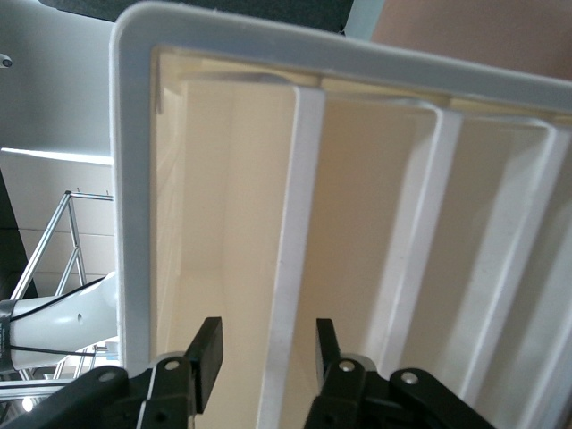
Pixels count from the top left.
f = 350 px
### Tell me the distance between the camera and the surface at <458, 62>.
About 5.6 inches

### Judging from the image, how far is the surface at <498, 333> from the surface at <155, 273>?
About 7.9 inches

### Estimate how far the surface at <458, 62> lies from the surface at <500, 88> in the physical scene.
About 1.0 inches

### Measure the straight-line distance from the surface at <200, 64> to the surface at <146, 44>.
About 0.8 inches

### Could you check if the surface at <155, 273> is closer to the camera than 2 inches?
No

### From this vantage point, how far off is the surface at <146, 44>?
About 4.4 inches

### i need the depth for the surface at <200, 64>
About 5.0 inches

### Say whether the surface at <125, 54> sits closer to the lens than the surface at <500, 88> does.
Yes

